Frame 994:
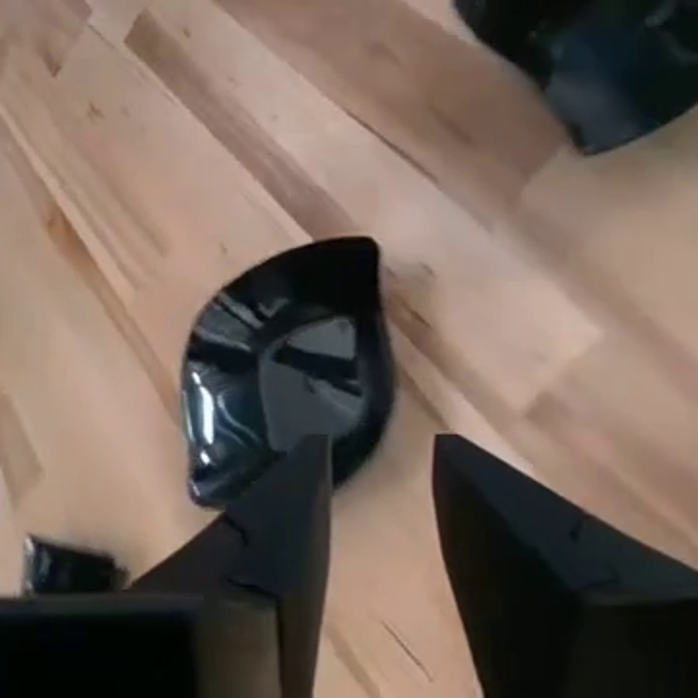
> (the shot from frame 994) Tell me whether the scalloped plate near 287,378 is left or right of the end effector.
left
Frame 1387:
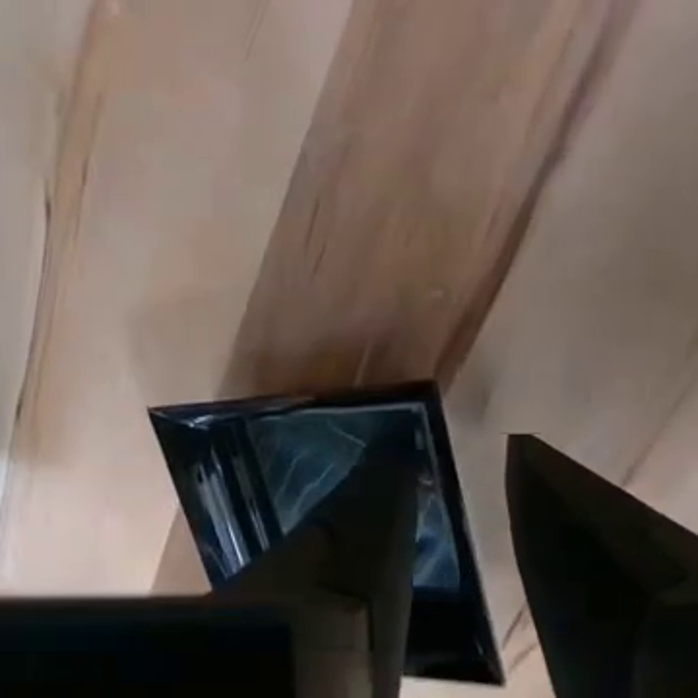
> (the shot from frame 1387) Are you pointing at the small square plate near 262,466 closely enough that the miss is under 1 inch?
no
